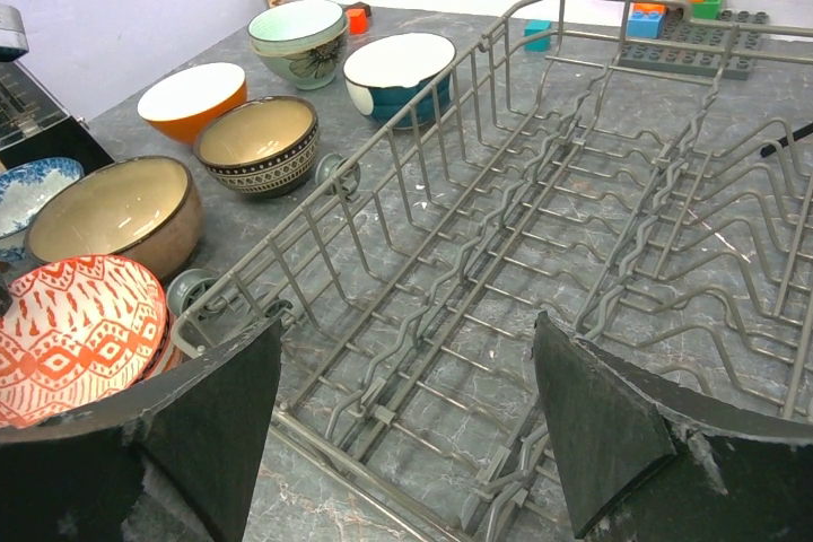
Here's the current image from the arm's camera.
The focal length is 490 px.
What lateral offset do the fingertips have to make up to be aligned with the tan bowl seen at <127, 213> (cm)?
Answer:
Left 25.1 cm
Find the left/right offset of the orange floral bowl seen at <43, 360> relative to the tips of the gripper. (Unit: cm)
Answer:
Left 23.1 cm
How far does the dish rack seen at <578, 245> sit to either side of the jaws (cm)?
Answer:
Right 12.4 cm
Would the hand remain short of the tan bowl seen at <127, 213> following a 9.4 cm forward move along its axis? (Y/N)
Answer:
Y
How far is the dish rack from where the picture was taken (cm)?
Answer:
35.9 cm
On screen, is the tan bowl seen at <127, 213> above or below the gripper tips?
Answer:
Above
